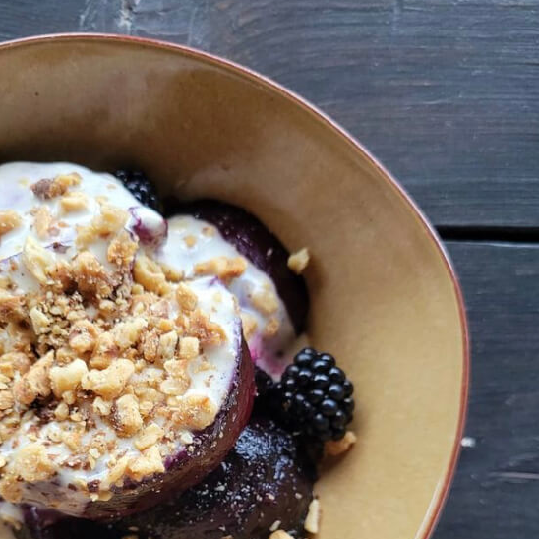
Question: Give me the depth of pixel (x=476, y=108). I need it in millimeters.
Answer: about 340 mm

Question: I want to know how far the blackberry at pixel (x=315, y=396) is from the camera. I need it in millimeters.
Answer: about 307 mm

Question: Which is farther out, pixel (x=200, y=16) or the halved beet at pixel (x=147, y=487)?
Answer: pixel (x=200, y=16)

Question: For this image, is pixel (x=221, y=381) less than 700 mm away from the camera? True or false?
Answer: true

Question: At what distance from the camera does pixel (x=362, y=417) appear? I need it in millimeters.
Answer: about 316 mm

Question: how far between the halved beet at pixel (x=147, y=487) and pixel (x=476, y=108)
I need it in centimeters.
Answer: about 14.4 cm

